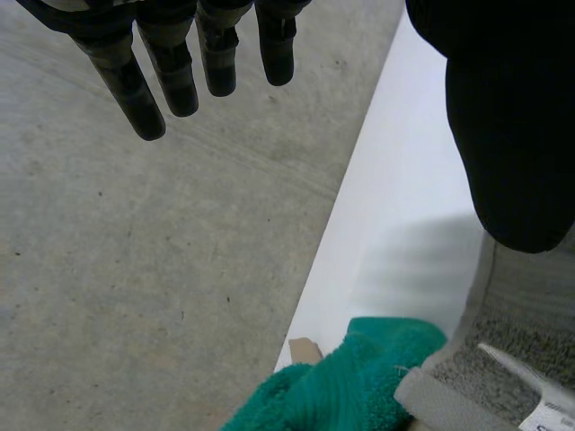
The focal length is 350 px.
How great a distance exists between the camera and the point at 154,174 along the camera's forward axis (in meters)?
0.50

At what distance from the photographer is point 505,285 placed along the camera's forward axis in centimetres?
19.0

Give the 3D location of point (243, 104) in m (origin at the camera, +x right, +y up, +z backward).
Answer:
(-0.070, 0.175, -0.540)

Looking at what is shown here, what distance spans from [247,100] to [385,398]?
47.5cm

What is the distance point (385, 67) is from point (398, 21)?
0.11 meters

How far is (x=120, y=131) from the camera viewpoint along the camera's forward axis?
49.2cm

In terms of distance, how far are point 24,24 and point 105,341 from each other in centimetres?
44.2

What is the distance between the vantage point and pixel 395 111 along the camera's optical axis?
0.46m

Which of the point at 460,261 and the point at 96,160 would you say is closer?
the point at 460,261

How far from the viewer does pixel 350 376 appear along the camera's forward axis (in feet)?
0.58

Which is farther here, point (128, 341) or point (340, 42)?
point (340, 42)

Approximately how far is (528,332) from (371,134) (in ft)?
1.29

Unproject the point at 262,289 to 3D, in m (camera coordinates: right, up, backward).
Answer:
(-0.038, -0.105, -0.521)

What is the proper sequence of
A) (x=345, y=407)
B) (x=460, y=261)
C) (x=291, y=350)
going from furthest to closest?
(x=291, y=350) → (x=460, y=261) → (x=345, y=407)

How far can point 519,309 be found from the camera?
0.580 ft

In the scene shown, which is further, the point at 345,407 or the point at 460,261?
the point at 460,261

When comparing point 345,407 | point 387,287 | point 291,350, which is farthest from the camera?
point 291,350

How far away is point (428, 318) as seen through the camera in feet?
0.78

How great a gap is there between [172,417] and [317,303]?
252 mm

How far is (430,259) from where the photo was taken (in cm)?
26.2

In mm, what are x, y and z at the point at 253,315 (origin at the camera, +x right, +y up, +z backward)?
(-50, -142, -514)

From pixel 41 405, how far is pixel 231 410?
23.8 cm

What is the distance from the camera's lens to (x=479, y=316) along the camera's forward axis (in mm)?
197
